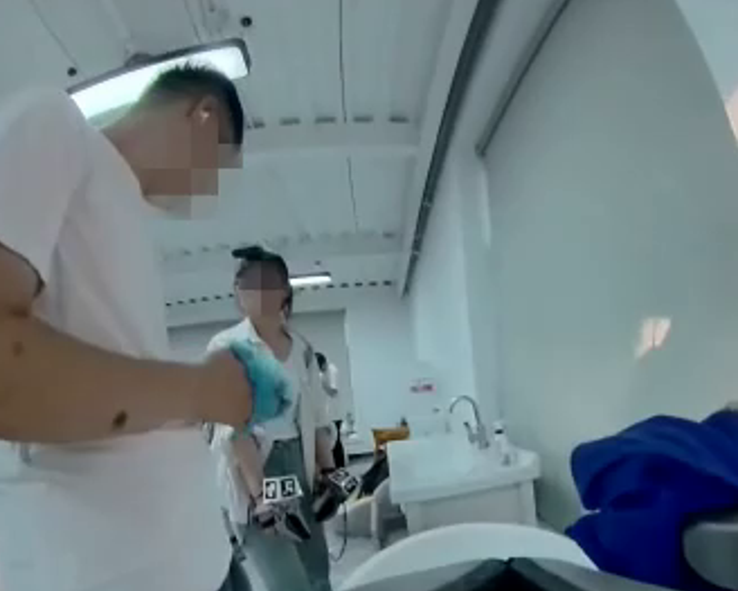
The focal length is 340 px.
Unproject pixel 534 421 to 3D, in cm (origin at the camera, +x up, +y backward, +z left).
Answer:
(-53.8, -129.1, -70.3)

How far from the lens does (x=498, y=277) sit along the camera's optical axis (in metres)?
1.809

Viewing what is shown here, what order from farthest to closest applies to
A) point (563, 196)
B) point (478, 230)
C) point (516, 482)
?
point (478, 230) > point (563, 196) > point (516, 482)

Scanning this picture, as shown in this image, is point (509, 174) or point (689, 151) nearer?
point (689, 151)

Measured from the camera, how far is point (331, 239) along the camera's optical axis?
4.116 m

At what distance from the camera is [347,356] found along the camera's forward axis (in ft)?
14.812

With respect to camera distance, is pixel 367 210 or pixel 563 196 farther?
pixel 367 210

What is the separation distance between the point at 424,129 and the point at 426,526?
221.7 centimetres

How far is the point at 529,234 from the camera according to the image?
1422 millimetres

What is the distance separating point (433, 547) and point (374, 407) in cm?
368.1

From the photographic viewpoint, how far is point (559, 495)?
1021 millimetres

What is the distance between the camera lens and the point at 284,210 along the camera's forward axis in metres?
3.464

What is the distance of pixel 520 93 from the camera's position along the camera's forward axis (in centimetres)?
157.1

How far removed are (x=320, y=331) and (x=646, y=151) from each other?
4209 millimetres

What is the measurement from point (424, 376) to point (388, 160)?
175.5 cm

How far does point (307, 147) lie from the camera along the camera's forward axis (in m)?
2.414

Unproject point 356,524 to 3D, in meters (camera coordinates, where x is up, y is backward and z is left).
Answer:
(-1.743, -2.354, 0.217)
